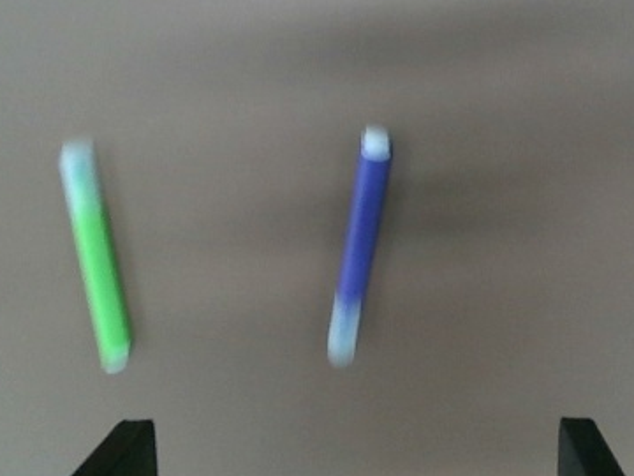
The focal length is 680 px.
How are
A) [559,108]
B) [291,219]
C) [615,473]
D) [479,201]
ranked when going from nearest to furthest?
[615,473]
[559,108]
[479,201]
[291,219]

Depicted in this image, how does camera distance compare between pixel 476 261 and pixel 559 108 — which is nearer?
pixel 559 108

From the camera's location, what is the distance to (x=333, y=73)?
32.8cm

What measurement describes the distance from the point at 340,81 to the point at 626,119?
14.0 cm

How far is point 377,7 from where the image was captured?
1.014 ft

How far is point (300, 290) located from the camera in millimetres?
390

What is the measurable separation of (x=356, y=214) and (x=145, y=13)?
14.2 centimetres

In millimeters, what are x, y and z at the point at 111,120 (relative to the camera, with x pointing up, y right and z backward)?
(61, -104, -361)

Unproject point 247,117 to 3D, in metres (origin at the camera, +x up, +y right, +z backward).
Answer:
(0.061, -0.034, -0.346)

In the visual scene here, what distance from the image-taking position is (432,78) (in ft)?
1.052

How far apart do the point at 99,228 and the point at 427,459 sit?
0.783 ft

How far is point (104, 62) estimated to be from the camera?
0.346 meters

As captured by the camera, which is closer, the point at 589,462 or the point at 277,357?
the point at 589,462

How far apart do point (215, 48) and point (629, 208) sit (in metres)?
0.223

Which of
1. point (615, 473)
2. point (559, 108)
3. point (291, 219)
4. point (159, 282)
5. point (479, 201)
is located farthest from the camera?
point (159, 282)

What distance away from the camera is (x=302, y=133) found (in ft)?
1.133

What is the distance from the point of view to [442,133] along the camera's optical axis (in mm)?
332

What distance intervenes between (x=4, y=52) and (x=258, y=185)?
14.1cm

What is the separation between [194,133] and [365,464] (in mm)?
233

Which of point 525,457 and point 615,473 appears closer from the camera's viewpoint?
point 615,473

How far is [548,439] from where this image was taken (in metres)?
0.410

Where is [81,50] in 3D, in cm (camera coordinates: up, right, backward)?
(9.3, -11.5, -34.5)

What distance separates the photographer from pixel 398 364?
0.402 meters
